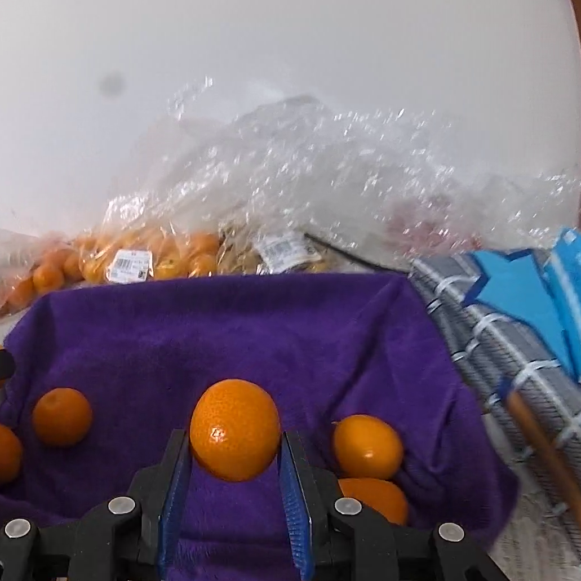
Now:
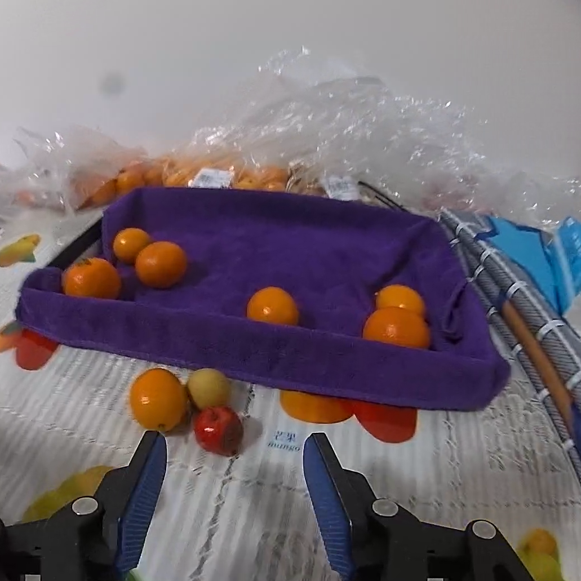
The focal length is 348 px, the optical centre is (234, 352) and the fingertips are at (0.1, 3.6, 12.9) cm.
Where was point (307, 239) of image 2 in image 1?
[243, 336]
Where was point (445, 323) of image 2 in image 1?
[431, 456]
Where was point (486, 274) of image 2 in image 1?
[482, 352]
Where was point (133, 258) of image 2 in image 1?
[33, 413]
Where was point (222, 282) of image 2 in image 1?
[141, 425]
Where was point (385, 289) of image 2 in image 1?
[347, 421]
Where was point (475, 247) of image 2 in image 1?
[464, 316]
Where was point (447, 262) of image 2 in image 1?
[429, 348]
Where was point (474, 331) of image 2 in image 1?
[471, 456]
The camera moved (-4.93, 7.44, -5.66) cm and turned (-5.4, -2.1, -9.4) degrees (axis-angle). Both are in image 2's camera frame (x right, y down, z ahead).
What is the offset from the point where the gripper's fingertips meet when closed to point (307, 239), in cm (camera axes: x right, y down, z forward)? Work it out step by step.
Same point in image 1: (243, 336)
Lens distortion: too large to triangulate
Depth ≈ 31.5 cm
Right of the camera ≈ 7.0 cm
Down from the camera ≈ -10.8 cm
Offset = (right, down, depth) - fingertips = (7.0, -10.8, 31.5) - (0.1, 3.6, 12.9) = (6.9, -14.4, 18.6) cm
Would the fingertips close on that exact spot? no
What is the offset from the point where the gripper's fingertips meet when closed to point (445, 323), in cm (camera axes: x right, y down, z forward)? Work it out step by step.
Same point in image 1: (431, 456)
Lens distortion: too large to triangulate
Depth ≈ 20.6 cm
Right of the camera ≈ 14.4 cm
Down from the camera ≈ -2.0 cm
Offset = (right, down, depth) - fingertips = (14.4, -2.0, 20.6) - (0.1, 3.6, 12.9) = (14.3, -5.6, 7.7) cm
Would the fingertips close on that exact spot? no
